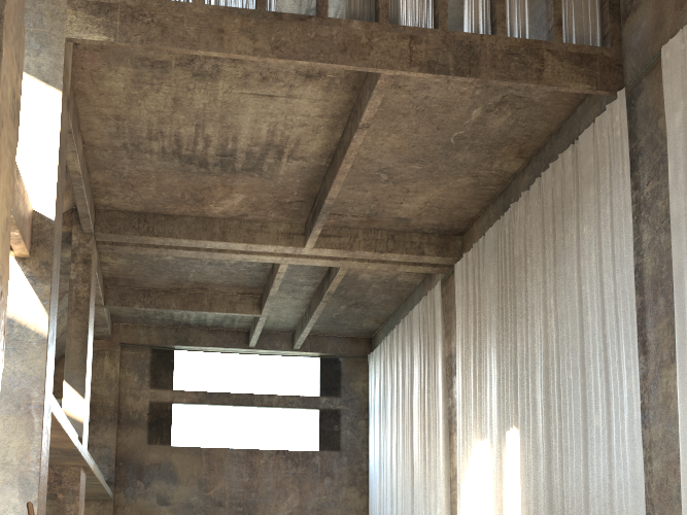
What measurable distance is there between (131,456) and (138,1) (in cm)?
1729

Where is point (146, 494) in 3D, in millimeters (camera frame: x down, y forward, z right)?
(7187, 26810, -6040)

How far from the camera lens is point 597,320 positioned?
13676 millimetres

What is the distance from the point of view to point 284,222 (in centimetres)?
2038

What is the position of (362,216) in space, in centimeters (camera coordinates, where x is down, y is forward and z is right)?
(-84, 2007, 39)

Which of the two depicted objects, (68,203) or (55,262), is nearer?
(55,262)

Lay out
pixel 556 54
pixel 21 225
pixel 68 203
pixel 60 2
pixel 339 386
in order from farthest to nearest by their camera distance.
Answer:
pixel 339 386 > pixel 68 203 > pixel 556 54 > pixel 60 2 > pixel 21 225

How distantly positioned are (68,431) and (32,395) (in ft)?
9.96

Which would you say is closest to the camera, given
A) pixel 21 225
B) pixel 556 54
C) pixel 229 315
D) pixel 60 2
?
pixel 21 225

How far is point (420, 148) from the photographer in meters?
17.1

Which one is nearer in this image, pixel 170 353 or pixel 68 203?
pixel 68 203

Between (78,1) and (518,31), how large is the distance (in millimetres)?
6396

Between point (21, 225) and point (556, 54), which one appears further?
point (556, 54)

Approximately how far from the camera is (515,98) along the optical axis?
15467mm

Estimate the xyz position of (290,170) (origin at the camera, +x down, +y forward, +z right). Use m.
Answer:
(-1.62, 17.91, -1.01)

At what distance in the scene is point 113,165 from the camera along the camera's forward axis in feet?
58.0

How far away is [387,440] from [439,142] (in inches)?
444

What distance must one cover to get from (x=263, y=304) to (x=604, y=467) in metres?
13.4

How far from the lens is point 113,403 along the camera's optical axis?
27245mm

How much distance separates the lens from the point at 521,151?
1723 cm

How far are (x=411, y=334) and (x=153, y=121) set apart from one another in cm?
1035

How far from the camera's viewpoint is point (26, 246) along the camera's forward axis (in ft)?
37.1

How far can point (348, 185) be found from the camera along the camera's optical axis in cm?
1859
